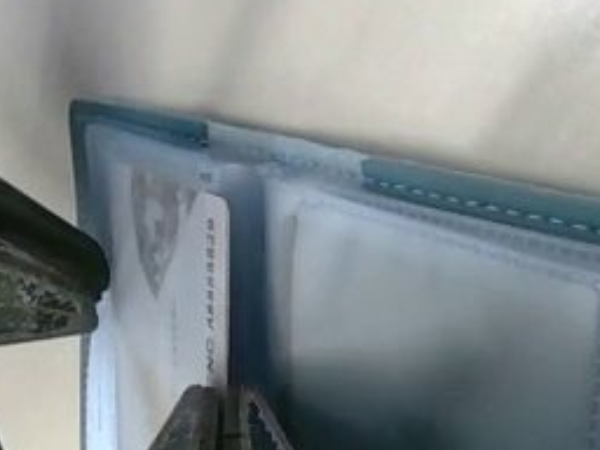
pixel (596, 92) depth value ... 10 cm.
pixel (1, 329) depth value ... 18 cm.
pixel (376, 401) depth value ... 13 cm.
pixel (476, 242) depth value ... 11 cm.
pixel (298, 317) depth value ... 14 cm.
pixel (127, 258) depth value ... 18 cm.
